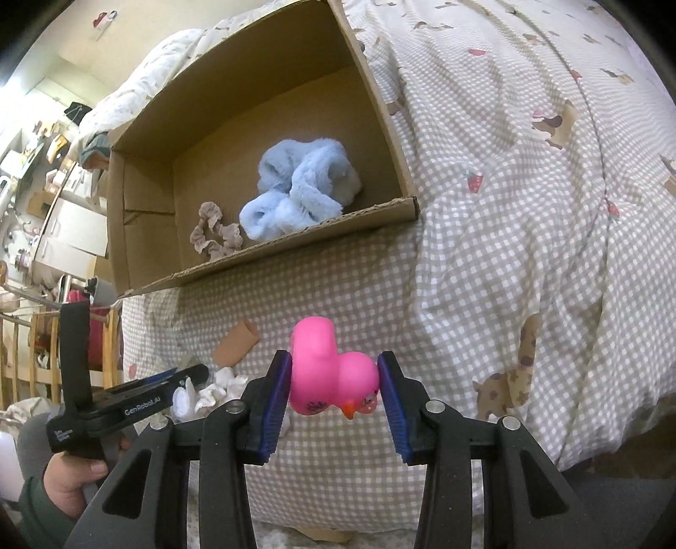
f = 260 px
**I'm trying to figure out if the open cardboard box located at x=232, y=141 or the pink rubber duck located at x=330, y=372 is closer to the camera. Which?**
I'd say the pink rubber duck.

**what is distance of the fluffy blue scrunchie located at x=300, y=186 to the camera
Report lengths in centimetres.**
It's roughly 14.9 cm from the lens.

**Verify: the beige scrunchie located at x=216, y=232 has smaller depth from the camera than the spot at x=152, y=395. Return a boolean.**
false

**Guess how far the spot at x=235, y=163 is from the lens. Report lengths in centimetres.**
About 24.0 cm from the camera.

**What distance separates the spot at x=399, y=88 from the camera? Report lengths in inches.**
8.0 in from the camera.

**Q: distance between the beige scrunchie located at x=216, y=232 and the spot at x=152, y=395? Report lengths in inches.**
Estimated: 6.9 in.

